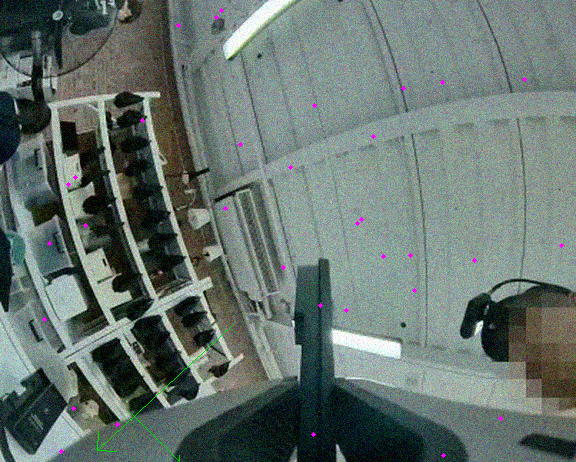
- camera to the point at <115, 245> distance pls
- 2.16 m
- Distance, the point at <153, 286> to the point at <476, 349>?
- 3.57 m
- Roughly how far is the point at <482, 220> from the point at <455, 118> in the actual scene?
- 0.76 m
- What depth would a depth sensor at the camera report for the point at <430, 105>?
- 1.33 m
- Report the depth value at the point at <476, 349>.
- 1.32 m
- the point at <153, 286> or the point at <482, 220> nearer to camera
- the point at <482, 220>
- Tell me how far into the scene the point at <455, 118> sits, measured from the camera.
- 1.18 m
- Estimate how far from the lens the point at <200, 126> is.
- 3.23 m
